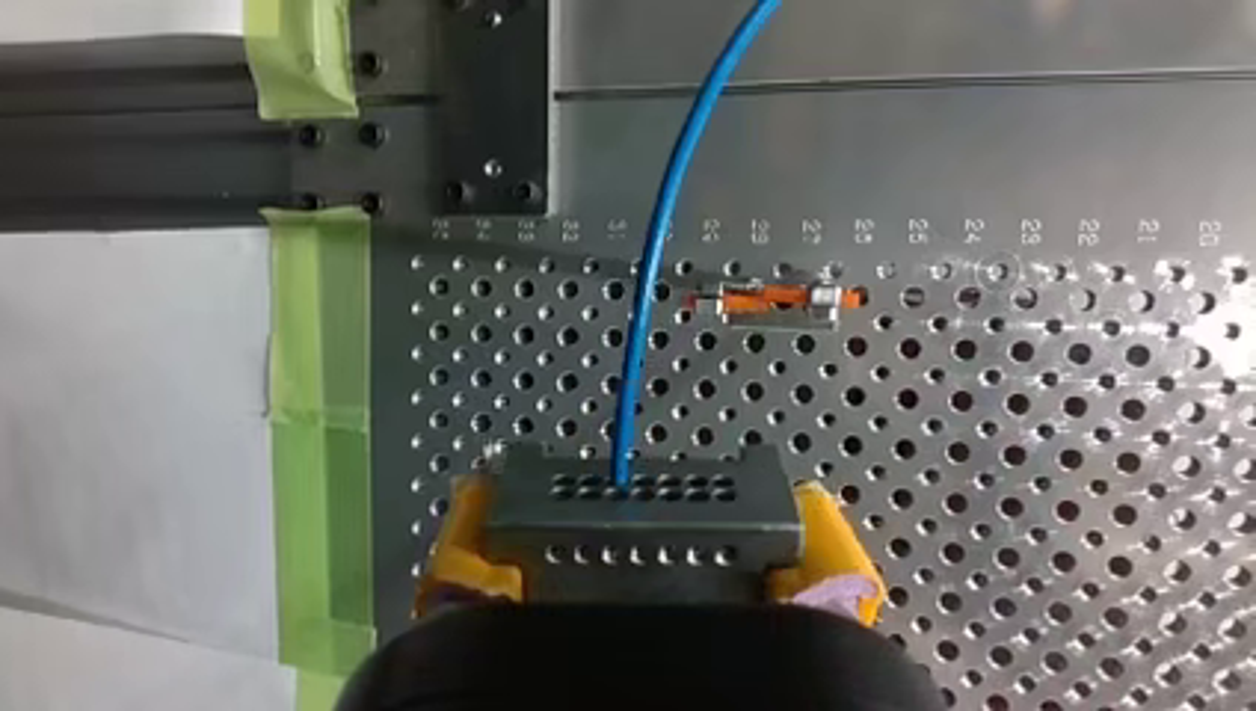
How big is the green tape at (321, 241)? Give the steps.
True size ~ 21.6 cm
Edges: (316, 215), (329, 674)
Apparent size = sqrt((329 - 316)**2 + (674 - 215)**2) = 459 px
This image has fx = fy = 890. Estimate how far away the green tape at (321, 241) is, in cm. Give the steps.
Distance from the camera = focal length * true size / apparent size = 890 * 21.6 / 459 = 41.9 cm
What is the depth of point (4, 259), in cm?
45.0
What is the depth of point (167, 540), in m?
0.444
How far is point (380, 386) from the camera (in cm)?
40.5
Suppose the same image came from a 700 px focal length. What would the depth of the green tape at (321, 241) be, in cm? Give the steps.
Distance from the camera = focal length * true size / apparent size = 700 * 21.6 / 459 = 32.9 cm
